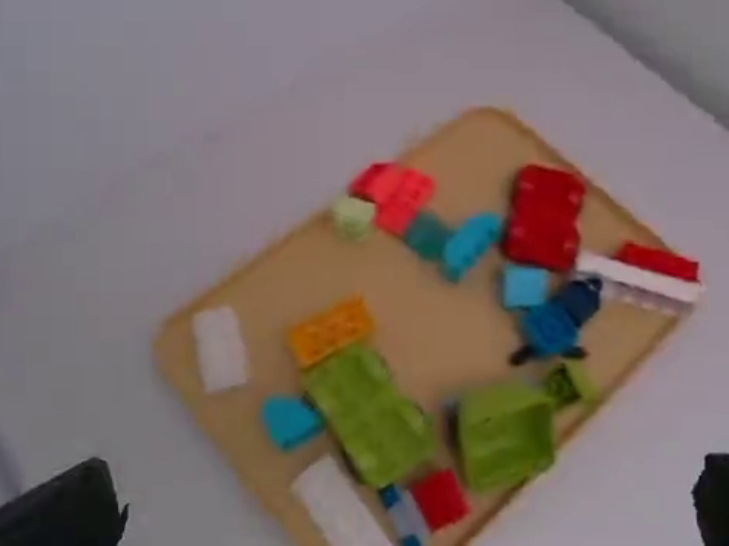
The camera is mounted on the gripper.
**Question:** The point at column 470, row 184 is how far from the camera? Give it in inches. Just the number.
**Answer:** 21.0

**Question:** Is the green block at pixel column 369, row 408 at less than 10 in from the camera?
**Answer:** No.

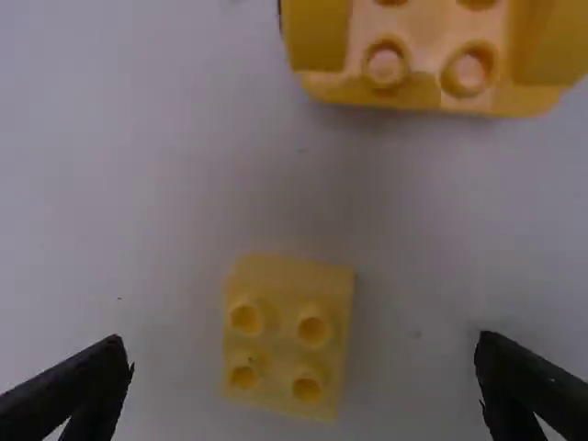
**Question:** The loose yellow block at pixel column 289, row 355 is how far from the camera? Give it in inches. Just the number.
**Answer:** 3.5

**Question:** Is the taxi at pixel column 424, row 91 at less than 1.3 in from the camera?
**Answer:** No.

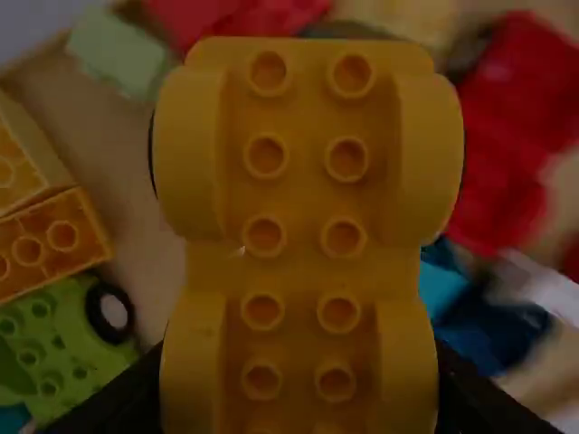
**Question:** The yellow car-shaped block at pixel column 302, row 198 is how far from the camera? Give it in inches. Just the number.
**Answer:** 2.8

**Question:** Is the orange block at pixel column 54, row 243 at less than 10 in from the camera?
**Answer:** Yes.

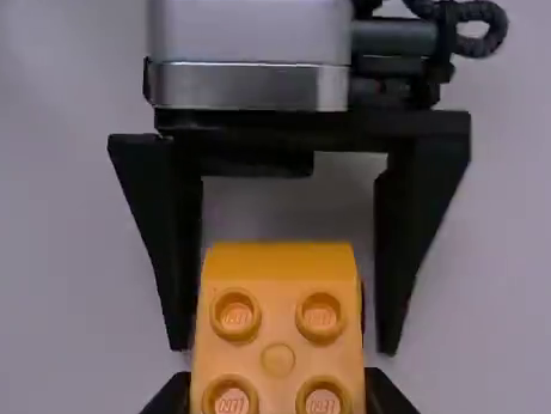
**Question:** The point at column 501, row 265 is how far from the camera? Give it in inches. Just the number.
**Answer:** 8.1

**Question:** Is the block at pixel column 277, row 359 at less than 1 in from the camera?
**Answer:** No.

